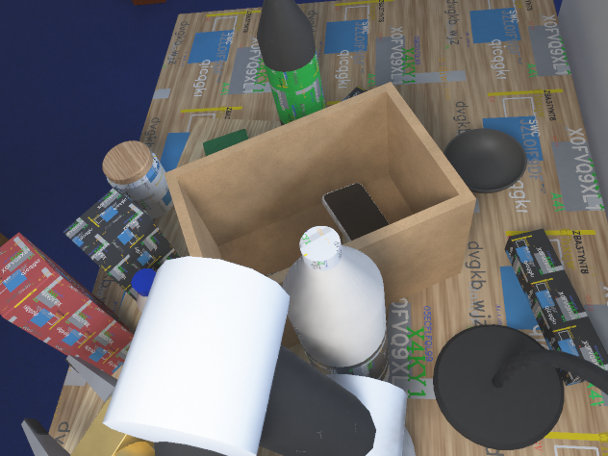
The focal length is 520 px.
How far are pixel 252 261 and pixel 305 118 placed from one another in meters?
0.220

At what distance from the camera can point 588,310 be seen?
635 mm

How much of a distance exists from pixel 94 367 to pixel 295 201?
347 millimetres

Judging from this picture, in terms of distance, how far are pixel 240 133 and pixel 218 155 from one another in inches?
8.37

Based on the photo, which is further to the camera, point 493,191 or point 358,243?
point 493,191

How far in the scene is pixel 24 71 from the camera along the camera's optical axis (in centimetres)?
228.5

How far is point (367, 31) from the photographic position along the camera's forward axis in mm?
970

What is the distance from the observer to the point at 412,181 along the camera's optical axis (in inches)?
27.14

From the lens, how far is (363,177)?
76.7 cm

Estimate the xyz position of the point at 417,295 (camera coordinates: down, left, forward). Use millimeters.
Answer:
(89, -148, 680)

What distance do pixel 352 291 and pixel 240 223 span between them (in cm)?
36.4

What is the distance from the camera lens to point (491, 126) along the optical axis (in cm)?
80.9

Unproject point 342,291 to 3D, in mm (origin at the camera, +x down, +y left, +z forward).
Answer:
(49, -29, 403)

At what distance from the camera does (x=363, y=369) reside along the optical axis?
1.671 ft

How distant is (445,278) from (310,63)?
0.346m

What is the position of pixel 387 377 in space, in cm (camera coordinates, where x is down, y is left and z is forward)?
(17.6, -9.8, 61.2)

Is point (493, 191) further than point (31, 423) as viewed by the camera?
Yes

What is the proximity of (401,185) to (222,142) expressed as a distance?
0.954 ft

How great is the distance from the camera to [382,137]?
0.712 metres

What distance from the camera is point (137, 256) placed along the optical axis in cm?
63.1
